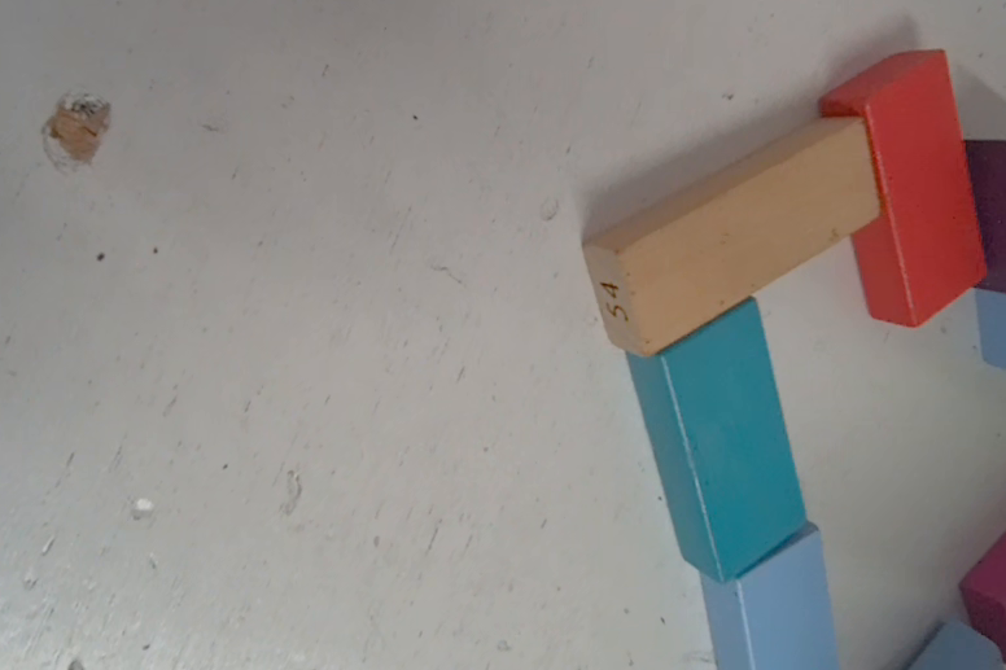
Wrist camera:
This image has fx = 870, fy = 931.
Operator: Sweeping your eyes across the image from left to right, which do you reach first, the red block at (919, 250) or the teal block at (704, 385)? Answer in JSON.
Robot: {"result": "the teal block"}
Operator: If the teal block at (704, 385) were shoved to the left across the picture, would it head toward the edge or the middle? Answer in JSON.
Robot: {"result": "the middle"}
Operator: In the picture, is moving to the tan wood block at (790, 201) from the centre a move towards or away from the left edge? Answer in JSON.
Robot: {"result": "away from"}
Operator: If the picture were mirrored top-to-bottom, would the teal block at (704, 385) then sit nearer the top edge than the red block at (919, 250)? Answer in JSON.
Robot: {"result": "yes"}
